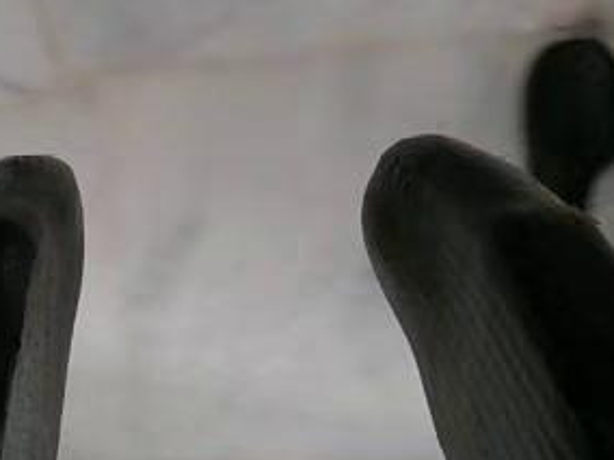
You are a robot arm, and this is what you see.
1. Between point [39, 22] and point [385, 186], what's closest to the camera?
Point [385, 186]
